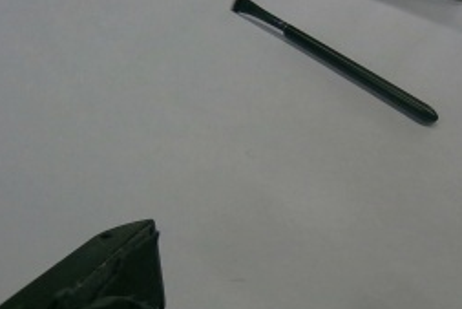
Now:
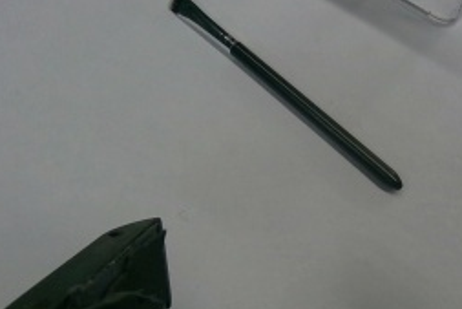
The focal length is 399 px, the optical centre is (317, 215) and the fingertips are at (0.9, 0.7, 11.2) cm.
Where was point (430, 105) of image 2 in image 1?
[454, 60]
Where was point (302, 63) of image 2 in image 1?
[343, 37]
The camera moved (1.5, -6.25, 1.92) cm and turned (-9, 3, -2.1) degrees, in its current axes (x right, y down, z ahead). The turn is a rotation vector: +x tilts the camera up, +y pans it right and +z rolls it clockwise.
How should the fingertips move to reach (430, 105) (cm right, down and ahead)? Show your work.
In image 1: (454, 60)
Lens distortion: small
Without the rotation = (454, 60) rotated by (9, -3, 2.1) degrees = (448, -9)
Disparity in y = -9 - 105 = -114 px
Pixels from centre = -9 - 215 = -224 px
Depth = (focal length × move down - pixels from centre × move ahead) / disparity = (399 × (-6.25) - (-224) × 1.92) / (-114) = (-2493.75 - (-430.08)) / (-114) = -2063.67 / (-114) = 18.1 cm
Right of the camera = (x - centre x) × depth / focal length = (430 - 317) × 18.1 / 399 = 5.1 cm
Down from the camera = (y - centre y) × depth / focal length = (105 - 215) × 18.1 / 399 = -5.0 cm
From the fingertips = (right, down, depth) - fingertips = (5.1, -5.0, 18.1) - (0.9, 0.7, 11.2) = (4.2, -5.7, 6.9) cm
Between the fingers? no
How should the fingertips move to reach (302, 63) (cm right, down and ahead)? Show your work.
In image 1: (343, 37)
Lens distortion: small
Without the rotation = (343, 37) rotated by (9, -3, 2.1) degrees = (332, -43)
Disparity in y = -43 - 63 = -106 px
Pixels from centre = -43 - 215 = -258 px
Depth = (focal length × move down - pixels from centre × move ahead) / disparity = (399 × (-6.25) - (-258) × 1.92) / (-106) = (-2493.75 - (-495.36)) / (-106) = -1998.39 / (-106) = 18.9 cm
Right of the camera = (x - centre x) × depth / focal length = (302 - 317) × 18.9 / 399 = -0.7 cm
Down from the camera = (y - centre y) × depth / focal length = (63 - 215) × 18.9 / 399 = -7.2 cm
From the fingertips = (right, down, depth) - fingertips = (-0.7, -7.2, 18.9) - (0.9, 0.7, 11.2) = (-1.6, -7.9, 7.7) cm
Between the fingers? no
